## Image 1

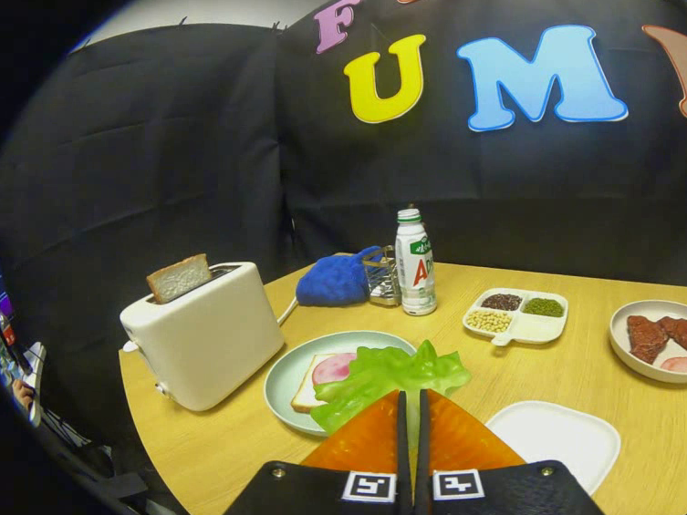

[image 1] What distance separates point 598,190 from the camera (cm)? 40.5
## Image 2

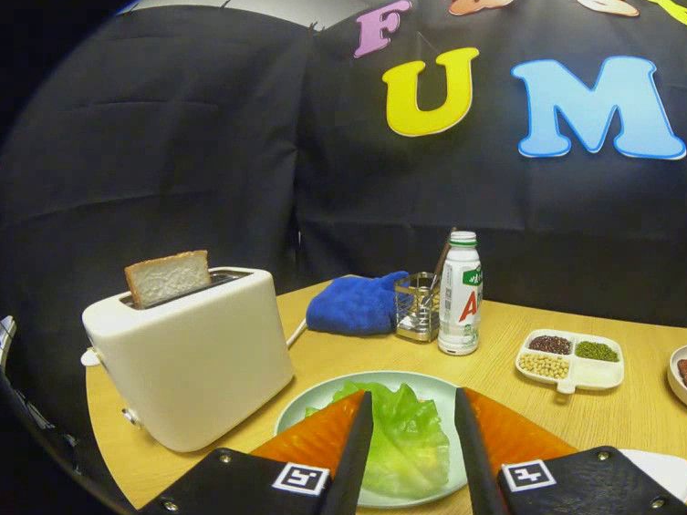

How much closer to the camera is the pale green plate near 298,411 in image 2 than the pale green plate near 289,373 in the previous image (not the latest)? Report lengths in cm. 11.5
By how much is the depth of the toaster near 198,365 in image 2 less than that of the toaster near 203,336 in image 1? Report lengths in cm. 10.8
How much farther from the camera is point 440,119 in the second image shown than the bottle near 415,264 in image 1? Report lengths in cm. 17.9
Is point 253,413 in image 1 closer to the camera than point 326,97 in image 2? yes
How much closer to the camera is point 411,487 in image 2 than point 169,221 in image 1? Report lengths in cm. 81.5
